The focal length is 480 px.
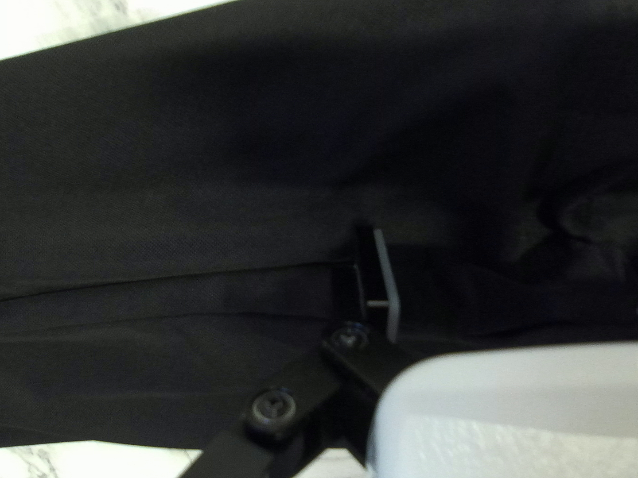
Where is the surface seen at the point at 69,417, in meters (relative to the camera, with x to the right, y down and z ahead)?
(-0.128, 0.091, 0.241)

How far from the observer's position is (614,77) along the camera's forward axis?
0.118 meters

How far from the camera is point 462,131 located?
13.3 cm

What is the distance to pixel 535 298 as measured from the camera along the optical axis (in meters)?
0.152

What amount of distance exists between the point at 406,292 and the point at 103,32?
118mm

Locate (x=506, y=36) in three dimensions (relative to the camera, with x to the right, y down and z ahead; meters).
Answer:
(0.044, -0.048, 0.115)

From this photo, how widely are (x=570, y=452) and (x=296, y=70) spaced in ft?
0.335

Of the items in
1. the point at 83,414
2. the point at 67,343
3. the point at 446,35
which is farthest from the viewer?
the point at 83,414

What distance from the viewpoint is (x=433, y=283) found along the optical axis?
0.527ft

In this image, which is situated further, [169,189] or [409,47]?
[169,189]

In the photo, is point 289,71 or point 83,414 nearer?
point 289,71

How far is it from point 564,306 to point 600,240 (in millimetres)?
23

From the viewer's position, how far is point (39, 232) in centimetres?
16.8

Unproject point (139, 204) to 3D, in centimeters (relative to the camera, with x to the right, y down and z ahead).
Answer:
(-5.9, -1.1, 15.8)

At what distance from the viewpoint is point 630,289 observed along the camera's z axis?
0.480 ft

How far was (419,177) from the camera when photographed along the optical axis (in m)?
0.144

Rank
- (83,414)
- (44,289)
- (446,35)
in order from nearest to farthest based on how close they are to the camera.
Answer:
(446,35) → (44,289) → (83,414)

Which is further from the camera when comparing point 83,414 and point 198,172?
point 83,414

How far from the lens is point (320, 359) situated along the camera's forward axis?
0.338ft

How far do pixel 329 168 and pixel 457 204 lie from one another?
4.0 cm

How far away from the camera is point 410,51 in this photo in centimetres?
11.9

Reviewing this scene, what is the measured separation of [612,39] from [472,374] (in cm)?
9.0

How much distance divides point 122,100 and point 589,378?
0.128 m
